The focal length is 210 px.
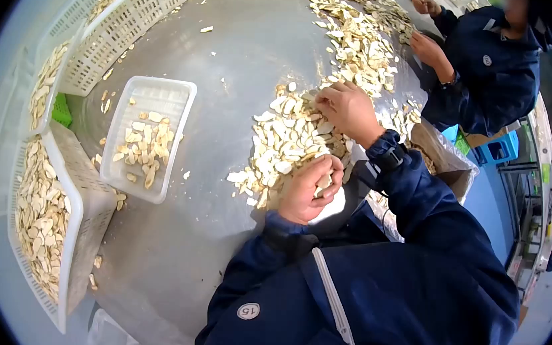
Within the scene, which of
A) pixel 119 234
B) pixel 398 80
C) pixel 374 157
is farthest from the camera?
pixel 398 80

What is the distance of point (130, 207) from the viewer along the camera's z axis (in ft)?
1.260

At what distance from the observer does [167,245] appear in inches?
15.16

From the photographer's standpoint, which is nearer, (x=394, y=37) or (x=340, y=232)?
(x=340, y=232)

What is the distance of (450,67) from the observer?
35.3cm

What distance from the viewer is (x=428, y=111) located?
0.562 m

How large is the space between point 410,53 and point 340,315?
0.704m

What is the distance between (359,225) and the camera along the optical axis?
0.398 meters

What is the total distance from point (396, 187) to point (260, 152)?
0.262 metres

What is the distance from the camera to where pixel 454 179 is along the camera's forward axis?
2.062ft

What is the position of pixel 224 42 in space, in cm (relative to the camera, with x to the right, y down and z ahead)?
(-12.8, -32.0, 42.0)

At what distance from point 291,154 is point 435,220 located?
294 mm

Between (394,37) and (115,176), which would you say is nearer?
(115,176)

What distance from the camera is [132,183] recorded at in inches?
14.94

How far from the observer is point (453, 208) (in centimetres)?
23.9

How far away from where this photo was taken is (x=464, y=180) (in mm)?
538

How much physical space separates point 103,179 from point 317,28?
0.660m

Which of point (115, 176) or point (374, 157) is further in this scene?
point (115, 176)

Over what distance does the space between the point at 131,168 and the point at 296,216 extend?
37.6cm

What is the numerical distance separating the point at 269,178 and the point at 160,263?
316mm

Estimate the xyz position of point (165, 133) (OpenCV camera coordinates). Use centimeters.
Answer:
(-23.1, -8.0, 38.0)

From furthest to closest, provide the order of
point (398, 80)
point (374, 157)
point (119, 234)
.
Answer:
point (398, 80)
point (119, 234)
point (374, 157)

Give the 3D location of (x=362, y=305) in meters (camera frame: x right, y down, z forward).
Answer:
(0.086, 0.134, 0.161)
